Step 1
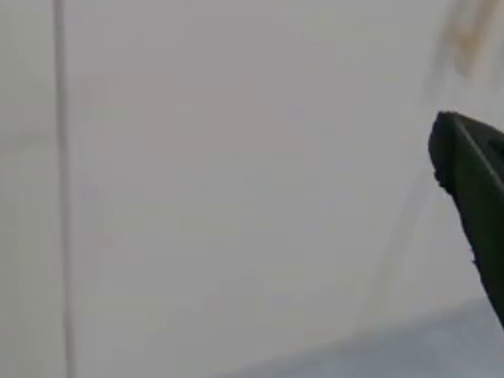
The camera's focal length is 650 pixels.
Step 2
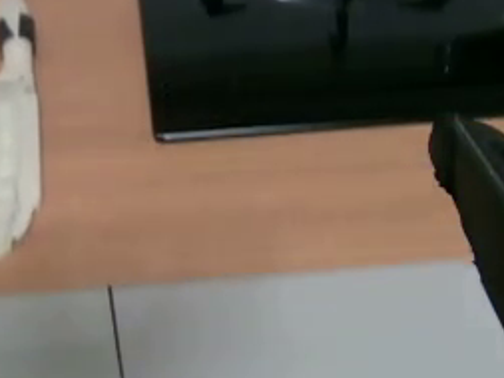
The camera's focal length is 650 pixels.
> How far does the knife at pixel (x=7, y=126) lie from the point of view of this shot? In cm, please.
41.1
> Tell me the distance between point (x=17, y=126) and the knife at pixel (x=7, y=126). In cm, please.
0.7
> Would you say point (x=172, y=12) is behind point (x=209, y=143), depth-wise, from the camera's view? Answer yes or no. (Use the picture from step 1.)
No.
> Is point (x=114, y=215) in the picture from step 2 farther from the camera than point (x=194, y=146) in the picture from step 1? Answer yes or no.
No.
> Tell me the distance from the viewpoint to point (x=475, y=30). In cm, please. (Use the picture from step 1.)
70.9
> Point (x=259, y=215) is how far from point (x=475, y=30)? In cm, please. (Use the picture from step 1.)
30.1
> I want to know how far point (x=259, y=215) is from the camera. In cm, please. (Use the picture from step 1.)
77.3
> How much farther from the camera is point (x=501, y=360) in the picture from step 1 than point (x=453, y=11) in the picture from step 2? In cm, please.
58.8
